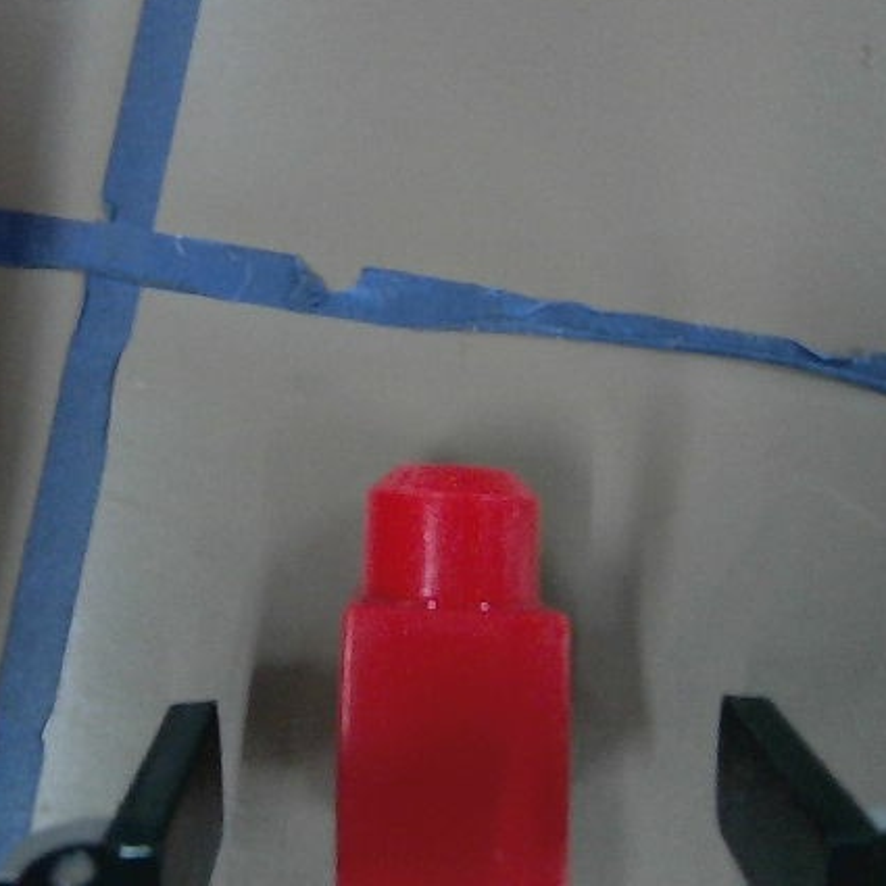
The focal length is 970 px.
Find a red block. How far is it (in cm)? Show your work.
Pixel: (457, 657)
Edge pixels: (342, 675), (568, 675)
Span in the image = 568 - 342 = 226 px
Actual span ≈ 3.1 cm
Distance = focal length × actual span / span in the image = 970 × 3.1 / 226 = 13.3 cm
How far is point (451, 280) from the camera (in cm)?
17.0
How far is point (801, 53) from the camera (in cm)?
17.7
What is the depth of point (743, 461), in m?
0.167
